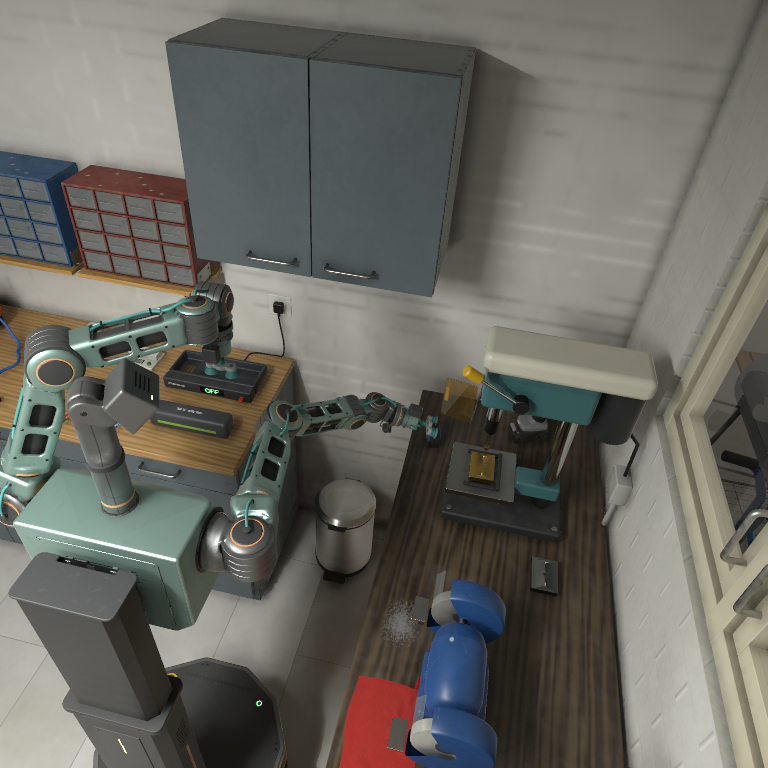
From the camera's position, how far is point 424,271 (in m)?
1.602

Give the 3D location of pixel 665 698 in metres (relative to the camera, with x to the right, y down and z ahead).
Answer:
(0.551, 0.616, 1.192)

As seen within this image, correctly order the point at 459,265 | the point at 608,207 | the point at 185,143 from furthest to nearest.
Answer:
the point at 459,265, the point at 608,207, the point at 185,143

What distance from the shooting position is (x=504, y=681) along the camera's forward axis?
55.90 inches

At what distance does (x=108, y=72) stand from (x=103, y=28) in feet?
0.376

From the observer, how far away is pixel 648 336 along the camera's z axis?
1.751 metres

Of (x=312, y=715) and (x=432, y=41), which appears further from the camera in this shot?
(x=312, y=715)

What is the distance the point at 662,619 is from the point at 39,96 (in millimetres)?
2220

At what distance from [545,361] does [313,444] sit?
1391mm

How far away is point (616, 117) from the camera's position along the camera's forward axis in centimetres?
156.6

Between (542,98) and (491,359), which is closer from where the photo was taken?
(491,359)

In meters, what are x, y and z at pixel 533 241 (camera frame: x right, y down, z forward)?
(0.448, -0.427, 1.821)

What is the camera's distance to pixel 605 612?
5.157ft

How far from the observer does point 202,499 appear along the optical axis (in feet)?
3.896

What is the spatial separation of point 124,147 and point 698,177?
5.501ft

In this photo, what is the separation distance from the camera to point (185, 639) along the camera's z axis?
2361mm

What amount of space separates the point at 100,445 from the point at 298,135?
0.853 m

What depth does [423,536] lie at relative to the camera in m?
1.716

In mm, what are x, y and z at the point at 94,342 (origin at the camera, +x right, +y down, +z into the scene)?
(-517, -74, 1086)

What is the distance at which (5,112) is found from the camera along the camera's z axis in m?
1.922

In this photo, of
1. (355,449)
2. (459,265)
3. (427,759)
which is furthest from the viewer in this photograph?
(355,449)

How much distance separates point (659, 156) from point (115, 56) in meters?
1.537

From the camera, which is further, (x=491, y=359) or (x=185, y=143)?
(x=185, y=143)
